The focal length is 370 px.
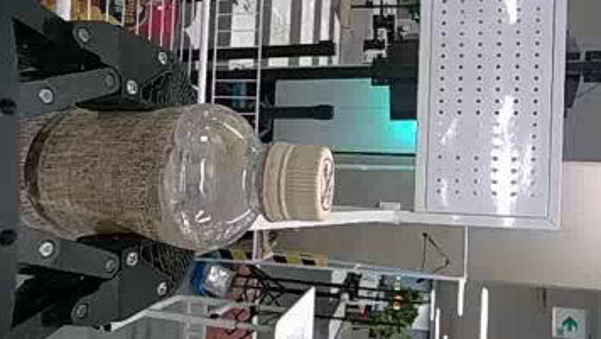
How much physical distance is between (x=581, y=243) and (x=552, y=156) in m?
1.826

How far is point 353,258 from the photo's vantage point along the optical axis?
215.2cm

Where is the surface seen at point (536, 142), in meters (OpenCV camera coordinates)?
(0.322, -0.037, 0.477)

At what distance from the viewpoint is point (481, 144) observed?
1.616 feet

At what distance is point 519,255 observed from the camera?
191.1 cm

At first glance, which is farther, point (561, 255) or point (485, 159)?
point (561, 255)

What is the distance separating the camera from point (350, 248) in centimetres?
216.0

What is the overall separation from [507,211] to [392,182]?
165.4 centimetres

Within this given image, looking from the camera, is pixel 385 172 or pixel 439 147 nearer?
pixel 439 147

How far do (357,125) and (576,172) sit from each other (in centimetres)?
122.5

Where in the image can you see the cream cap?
(299, 182)

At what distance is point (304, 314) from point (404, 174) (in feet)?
3.160

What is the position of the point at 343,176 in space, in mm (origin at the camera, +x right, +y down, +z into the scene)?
(263, 41, 2199)

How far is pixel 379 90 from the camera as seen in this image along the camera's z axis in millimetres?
2195

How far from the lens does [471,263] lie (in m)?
1.975

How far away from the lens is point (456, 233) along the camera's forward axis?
195.0cm

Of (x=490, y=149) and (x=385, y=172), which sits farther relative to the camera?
(x=385, y=172)

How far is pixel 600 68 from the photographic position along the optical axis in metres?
1.207
